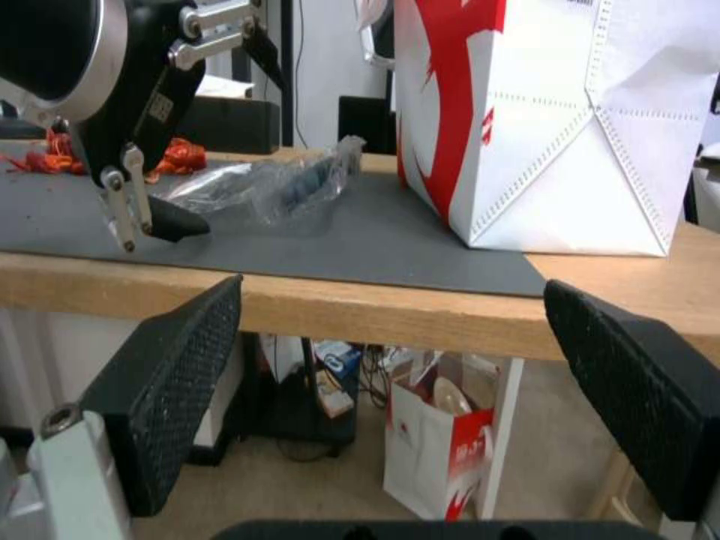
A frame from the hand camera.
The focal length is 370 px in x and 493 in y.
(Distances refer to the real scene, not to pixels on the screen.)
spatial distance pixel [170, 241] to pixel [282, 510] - 92.7 cm
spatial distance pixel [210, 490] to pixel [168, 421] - 116.5 cm
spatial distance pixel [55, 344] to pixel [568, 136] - 131.6 cm
